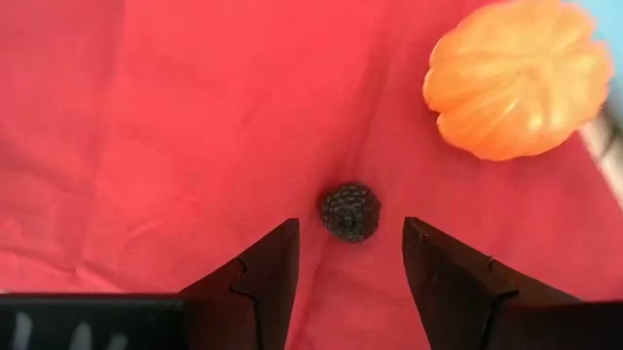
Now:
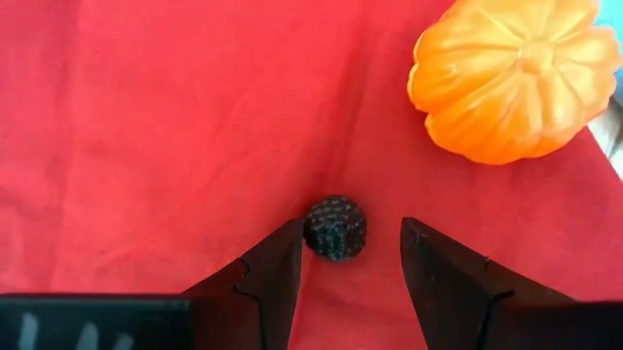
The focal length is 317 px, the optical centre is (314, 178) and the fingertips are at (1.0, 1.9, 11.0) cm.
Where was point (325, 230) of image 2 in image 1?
[343, 210]
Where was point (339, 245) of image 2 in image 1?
[356, 224]
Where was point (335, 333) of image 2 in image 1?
[345, 310]
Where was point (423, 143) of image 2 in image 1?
[434, 139]
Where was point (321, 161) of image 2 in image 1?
[340, 152]
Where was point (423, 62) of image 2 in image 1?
[438, 67]
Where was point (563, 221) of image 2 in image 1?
[557, 216]
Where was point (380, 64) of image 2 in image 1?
[398, 68]
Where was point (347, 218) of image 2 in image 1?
[363, 200]
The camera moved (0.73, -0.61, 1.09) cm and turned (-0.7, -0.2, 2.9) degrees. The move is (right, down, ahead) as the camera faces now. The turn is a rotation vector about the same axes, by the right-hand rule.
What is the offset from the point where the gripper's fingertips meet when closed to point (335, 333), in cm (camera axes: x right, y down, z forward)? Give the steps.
Match in image 1: (345, 310)
Lens distortion: small
Without the rotation = (345, 310) rotated by (0.7, 0.2, -2.9) degrees = (352, 304)
Parallax in y = 304 - 333 = -29 px
Pixels from centre = 304 - 178 = 126 px
Depth = (focal length * move down - pixels from centre * move ahead) / parallax = (317 * (-0.61) - 126 * 1.09) / (-29) = (-193.37 - 137.34) / (-29) = -330.71 / (-29) = 11.4 cm
Right of the camera = (x - centre x) * depth / focal length = (335 - 314) * 11.4 / 317 = 0.8 cm
Down from the camera = (y - centre y) * depth / focal length = (333 - 178) * 11.4 / 317 = 5.6 cm
Offset = (right, down, depth) - fingertips = (0.8, 5.6, 11.4) - (1.0, 1.9, 11.0) = (-0.2, 3.7, 0.4) cm
Between the fingers? no
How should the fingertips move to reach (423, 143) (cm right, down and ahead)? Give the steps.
Match in image 1: (434, 139)
Lens distortion: small
Without the rotation = (434, 139) rotated by (0.7, 0.2, -2.9) degrees = (433, 129)
Parallax in y = 129 - 143 = -14 px
Pixels from centre = 129 - 178 = -49 px
Depth = (focal length * move down - pixels from centre * move ahead) / parallax = (317 * (-0.61) - (-49) * 1.09) / (-14) = (-193.37 - (-53.41)) / (-14) = -139.96 / (-14) = 10.0 cm
Right of the camera = (x - centre x) * depth / focal length = (423 - 314) * 10.0 / 317 = 3.4 cm
Down from the camera = (y - centre y) * depth / focal length = (143 - 178) * 10.0 / 317 = -1.1 cm
Offset = (right, down, depth) - fingertips = (3.4, -1.1, 10.0) - (1.0, 1.9, 11.0) = (2.4, -3.0, -1.0) cm
Between the fingers? no
